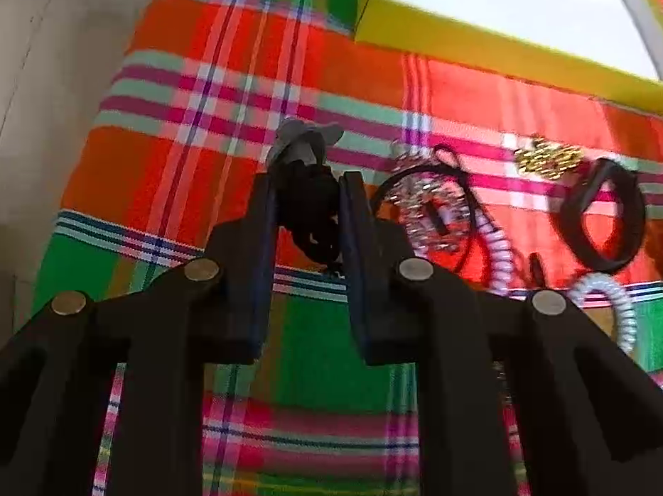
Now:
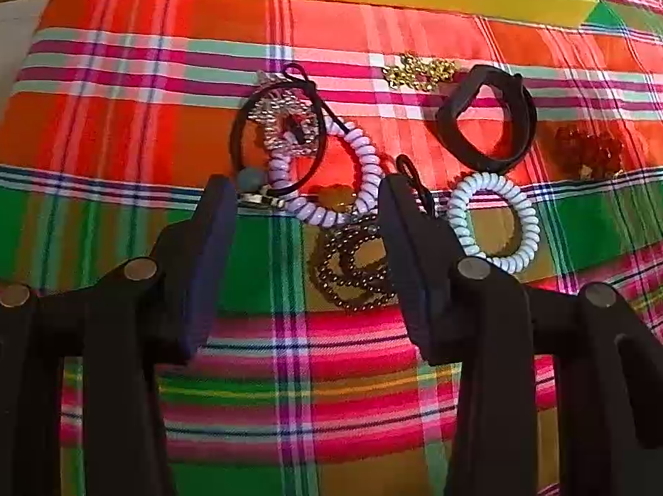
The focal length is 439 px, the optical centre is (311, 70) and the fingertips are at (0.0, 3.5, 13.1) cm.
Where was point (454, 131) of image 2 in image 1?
[577, 227]
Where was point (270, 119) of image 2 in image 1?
[413, 204]
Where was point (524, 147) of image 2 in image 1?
[635, 249]
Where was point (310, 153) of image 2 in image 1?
[455, 249]
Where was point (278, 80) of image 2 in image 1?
[423, 160]
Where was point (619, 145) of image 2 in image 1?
out of view
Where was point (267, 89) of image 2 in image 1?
[413, 170]
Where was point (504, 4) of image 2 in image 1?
[622, 89]
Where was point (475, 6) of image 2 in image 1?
[596, 88]
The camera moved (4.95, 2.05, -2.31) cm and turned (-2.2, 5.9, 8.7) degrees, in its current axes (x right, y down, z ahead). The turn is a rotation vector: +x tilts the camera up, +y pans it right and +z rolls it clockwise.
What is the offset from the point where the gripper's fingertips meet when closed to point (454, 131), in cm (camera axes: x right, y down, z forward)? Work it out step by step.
Match in image 1: (577, 227)
Lens distortion: too large to triangulate
Estimated depth: about 21.2 cm
Right of the camera: about 7.2 cm
Down from the camera: about 3.1 cm
From the fingertips = (right, down, depth) - fingertips = (7.2, 3.1, 21.2) - (0.0, 3.5, 13.1) = (7.2, -0.4, 8.1) cm
Is that point where the fingertips would close? no
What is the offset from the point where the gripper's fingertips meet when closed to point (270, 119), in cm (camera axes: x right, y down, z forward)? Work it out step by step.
Match in image 1: (413, 204)
Lens distortion: small
With the camera's turn undone = (413, 204) rotated by (2.2, -5.9, -8.7) degrees = (383, 170)
Shift in x = 383 - 270 = 113 px
Pixels from centre = 383 - 311 = 72 px
Depth = (focal length * move right - pixels from centre * move ahead) / shift = (439 * 4.95 - 72 * (-2.31)) / 113 = (2173.05 - (-166.32)) / 113 = 2339.37 / 113 = 20.7 cm
Right of the camera = (x - centre x) * depth / focal length = (270 - 311) * 20.7 / 439 = -1.9 cm
Down from the camera = (y - centre y) * depth / focal length = (119 - 70) * 20.7 / 439 = 2.3 cm
From the fingertips = (right, down, depth) - fingertips = (-1.9, 2.3, 20.7) - (0.0, 3.5, 13.1) = (-1.9, -1.2, 7.6) cm
Is that point where the fingertips would close? no
